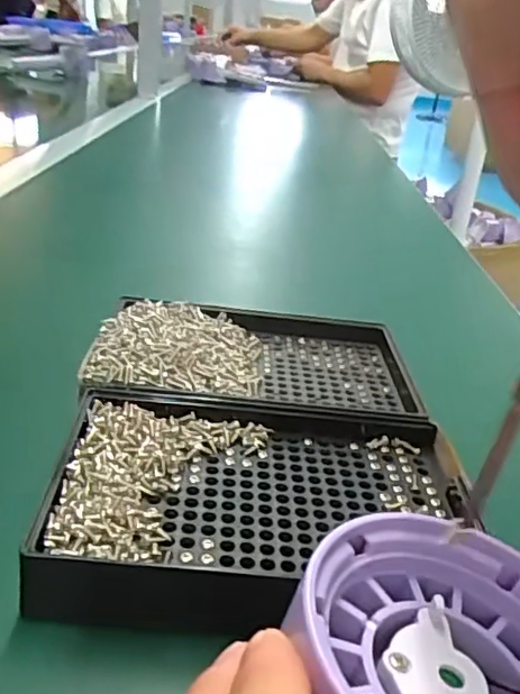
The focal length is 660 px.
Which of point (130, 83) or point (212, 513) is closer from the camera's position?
point (212, 513)

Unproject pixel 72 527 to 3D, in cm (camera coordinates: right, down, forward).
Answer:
(-5.5, 5.2, 18.8)

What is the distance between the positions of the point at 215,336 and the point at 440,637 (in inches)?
7.81

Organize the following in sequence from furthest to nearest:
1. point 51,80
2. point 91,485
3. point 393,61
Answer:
1. point 393,61
2. point 51,80
3. point 91,485

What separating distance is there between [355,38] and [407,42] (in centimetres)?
78.7

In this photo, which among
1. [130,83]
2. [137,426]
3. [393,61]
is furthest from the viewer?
[130,83]

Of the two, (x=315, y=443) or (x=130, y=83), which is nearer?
(x=315, y=443)

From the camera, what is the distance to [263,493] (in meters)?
0.22

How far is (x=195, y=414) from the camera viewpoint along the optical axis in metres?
0.25

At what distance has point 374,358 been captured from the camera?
0.33 meters

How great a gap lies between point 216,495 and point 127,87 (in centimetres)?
251.8

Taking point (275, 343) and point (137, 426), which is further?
point (275, 343)

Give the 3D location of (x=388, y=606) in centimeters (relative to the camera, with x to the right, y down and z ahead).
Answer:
(2.6, 5.3, 13.3)

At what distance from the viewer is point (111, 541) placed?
0.19m

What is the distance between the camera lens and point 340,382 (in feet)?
0.98

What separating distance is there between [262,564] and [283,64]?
2.10 meters

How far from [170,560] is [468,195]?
1.67 m

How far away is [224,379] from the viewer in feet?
0.91

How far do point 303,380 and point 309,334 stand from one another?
45 millimetres

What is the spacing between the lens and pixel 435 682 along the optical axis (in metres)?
0.12

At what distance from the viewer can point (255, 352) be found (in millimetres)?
311

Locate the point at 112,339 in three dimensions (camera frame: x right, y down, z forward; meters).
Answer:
(-0.063, -0.003, 0.277)

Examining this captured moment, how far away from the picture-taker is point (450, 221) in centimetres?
171.9
